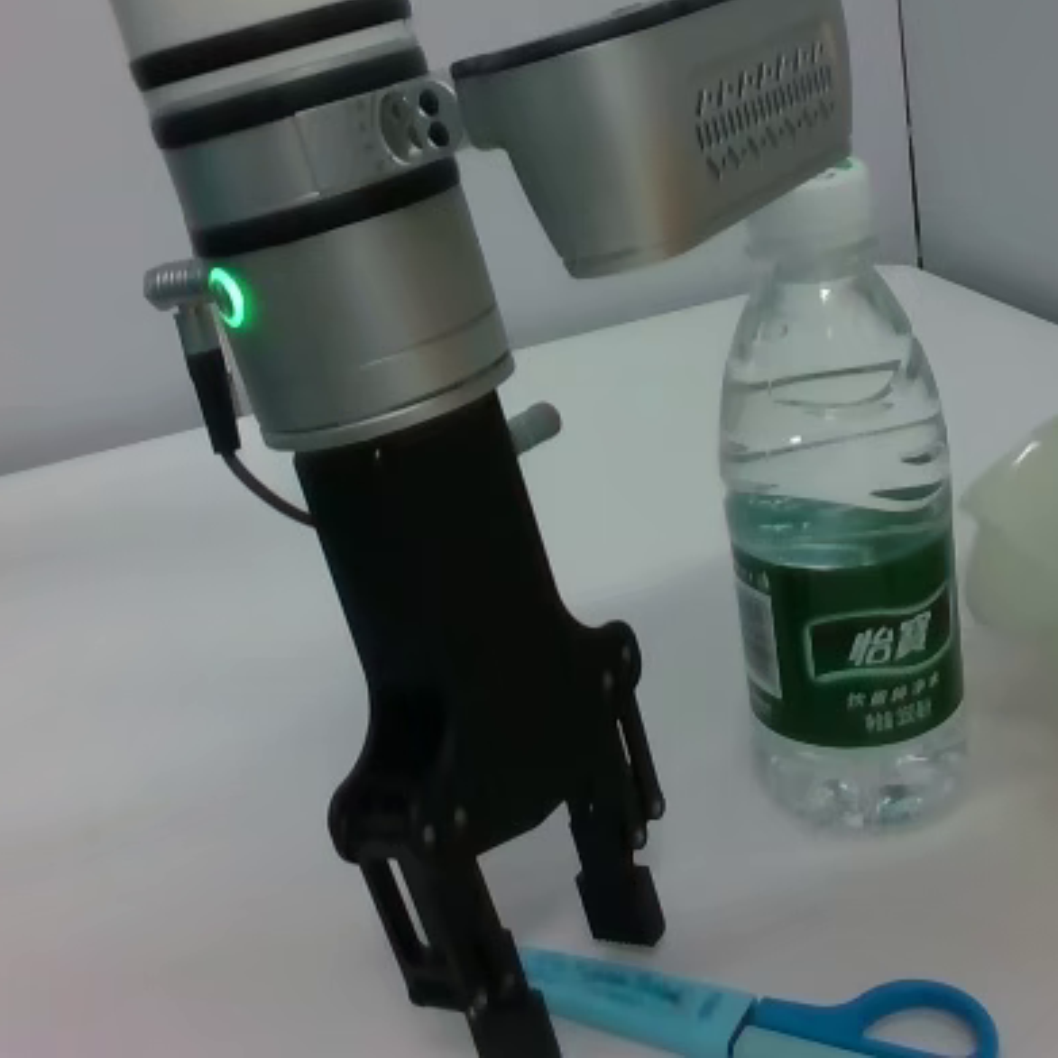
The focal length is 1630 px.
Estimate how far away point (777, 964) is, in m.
0.40
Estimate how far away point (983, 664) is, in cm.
52.1
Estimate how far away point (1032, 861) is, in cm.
42.8
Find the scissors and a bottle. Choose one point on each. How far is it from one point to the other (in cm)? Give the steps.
Scissors: at (694, 1018), depth: about 38.2 cm
Bottle: at (832, 415), depth: about 41.1 cm
Gap in the image plane: about 14.4 cm
Depth gap = 41.1 - 38.2 = 2.9 cm
Total distance = sqrt(gap in the image plane^2 + depth gap^2) = sqrt(14.4^2 + 2.9^2) = 14.7 cm
